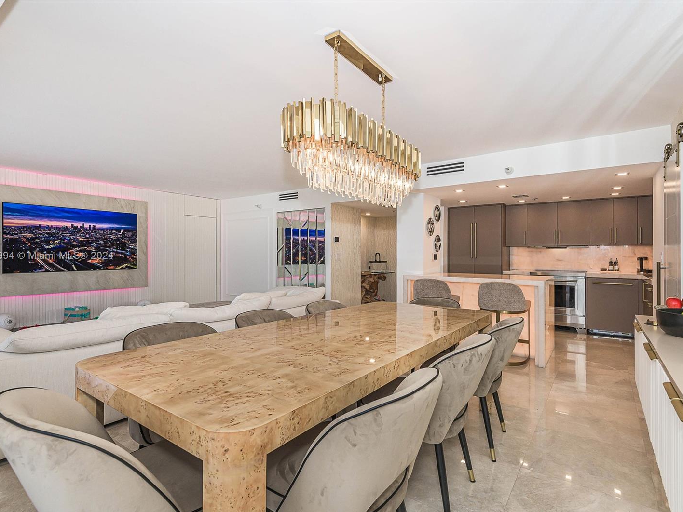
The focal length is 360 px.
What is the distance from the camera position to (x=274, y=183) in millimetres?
6159

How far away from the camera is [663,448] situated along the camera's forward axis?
4.49ft

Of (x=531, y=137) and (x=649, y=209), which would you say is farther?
(x=649, y=209)

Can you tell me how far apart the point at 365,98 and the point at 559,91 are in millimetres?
1452

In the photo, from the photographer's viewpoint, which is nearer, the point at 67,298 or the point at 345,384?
the point at 345,384

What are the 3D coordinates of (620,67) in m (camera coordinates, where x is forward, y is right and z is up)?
(2.31, 1.81, 1.23)

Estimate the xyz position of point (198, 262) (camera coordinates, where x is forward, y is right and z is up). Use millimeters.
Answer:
(7467, -2965, -135)

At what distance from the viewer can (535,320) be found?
4254mm

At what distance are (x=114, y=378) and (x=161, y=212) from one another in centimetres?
623

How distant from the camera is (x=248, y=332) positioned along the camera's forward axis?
6.85ft

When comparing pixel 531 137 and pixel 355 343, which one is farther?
pixel 531 137

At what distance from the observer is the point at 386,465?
3.33 feet

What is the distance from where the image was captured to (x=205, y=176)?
18.5 feet

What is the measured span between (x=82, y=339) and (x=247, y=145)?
101 inches

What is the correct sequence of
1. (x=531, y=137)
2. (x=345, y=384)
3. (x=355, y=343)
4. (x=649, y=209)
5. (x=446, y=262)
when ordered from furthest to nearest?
(x=446, y=262) → (x=649, y=209) → (x=531, y=137) → (x=355, y=343) → (x=345, y=384)

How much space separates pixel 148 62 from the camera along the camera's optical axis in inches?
92.4

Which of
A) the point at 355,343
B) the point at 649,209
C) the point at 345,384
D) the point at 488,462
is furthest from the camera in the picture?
the point at 649,209

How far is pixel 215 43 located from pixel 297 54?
18.9 inches

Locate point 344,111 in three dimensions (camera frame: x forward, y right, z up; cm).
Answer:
(210, 2, 85)

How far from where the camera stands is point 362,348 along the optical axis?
5.65 ft

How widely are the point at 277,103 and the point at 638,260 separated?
596cm

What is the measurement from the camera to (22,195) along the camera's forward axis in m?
5.27

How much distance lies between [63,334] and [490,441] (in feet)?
9.28
